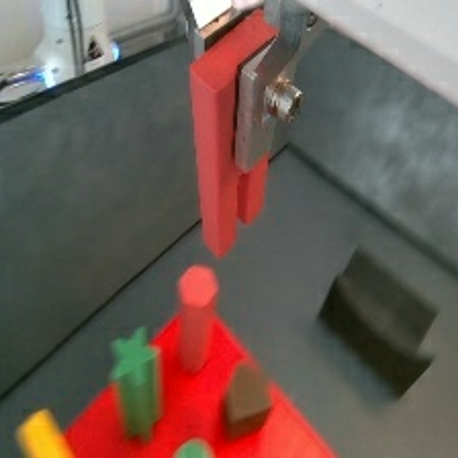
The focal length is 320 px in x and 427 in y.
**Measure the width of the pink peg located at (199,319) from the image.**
About 3.0 centimeters

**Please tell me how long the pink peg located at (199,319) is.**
About 9.5 centimeters

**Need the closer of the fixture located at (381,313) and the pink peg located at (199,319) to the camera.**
The pink peg

